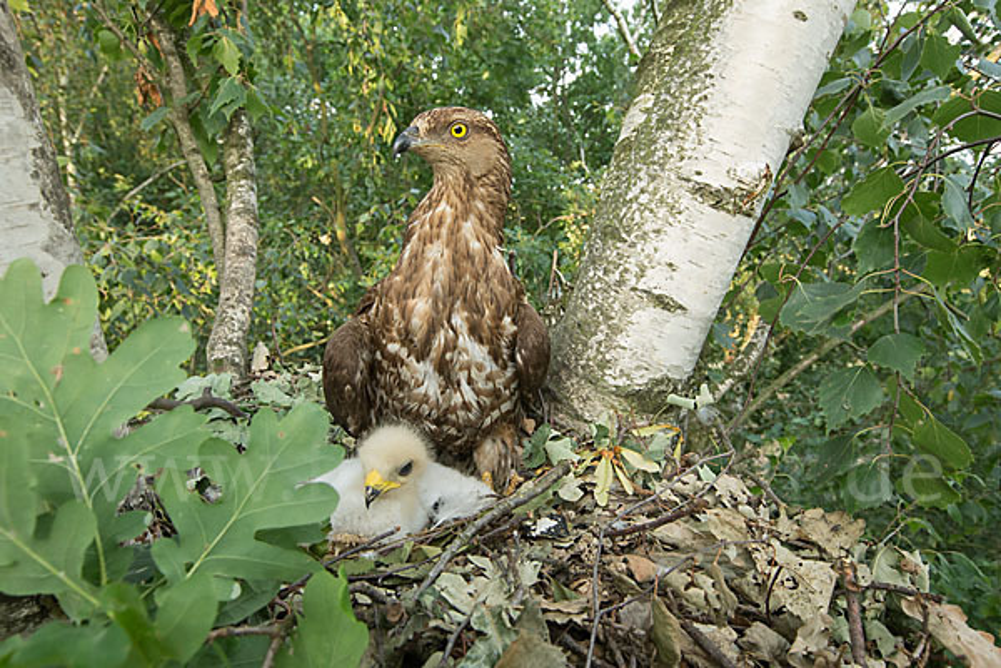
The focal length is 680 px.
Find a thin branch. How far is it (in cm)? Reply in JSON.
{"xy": [811, 361], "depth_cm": 117.0}
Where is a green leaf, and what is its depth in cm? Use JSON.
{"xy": [251, 501], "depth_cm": 37.3}
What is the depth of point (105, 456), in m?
0.36
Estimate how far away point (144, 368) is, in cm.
37.0
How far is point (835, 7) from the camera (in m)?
0.66
